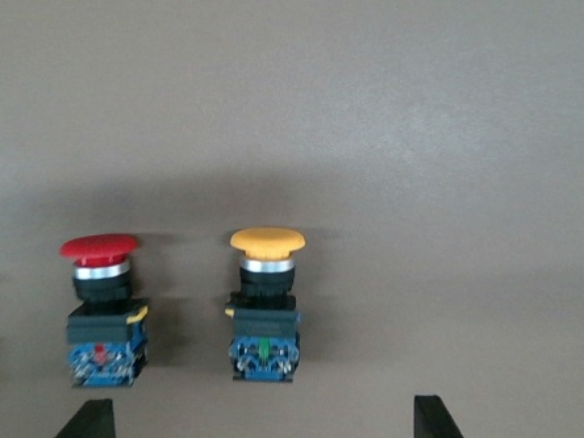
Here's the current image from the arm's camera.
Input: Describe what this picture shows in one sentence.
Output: Two mushroom-head push buttons, one red and one yellow, lie side by side on a plain grey surface, with the dark tips of a gripper visible at the bottom edge.
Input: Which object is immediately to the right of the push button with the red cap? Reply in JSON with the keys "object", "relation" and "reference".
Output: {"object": "push button with a yellow cap", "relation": "right of", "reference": "push button with a red cap"}
Input: Does the gap between the lens and the yellow button near 265,297 exceed 200 mm? Answer yes or no.
Output: yes
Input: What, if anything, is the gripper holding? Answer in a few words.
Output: Nothing; it is empty.
